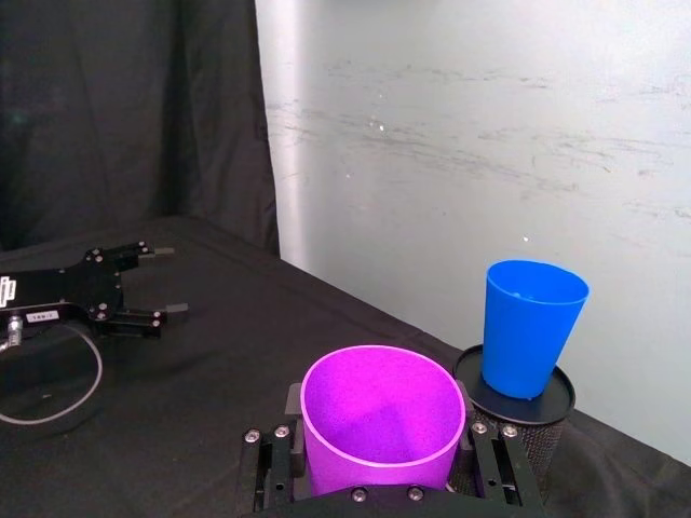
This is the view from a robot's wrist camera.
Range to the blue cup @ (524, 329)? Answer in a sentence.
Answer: The range from the camera to the blue cup @ (524, 329) is 26.3 cm.
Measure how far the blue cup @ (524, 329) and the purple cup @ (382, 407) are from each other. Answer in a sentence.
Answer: Taking depth into account, the blue cup @ (524, 329) and the purple cup @ (382, 407) are 14.0 cm apart.
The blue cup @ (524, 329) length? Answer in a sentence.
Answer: Based on the photo, the length of the blue cup @ (524, 329) is estimated at 9.5 cm.
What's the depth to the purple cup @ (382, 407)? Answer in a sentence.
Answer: The purple cup @ (382, 407) has a depth from the camera of 16.3 cm.
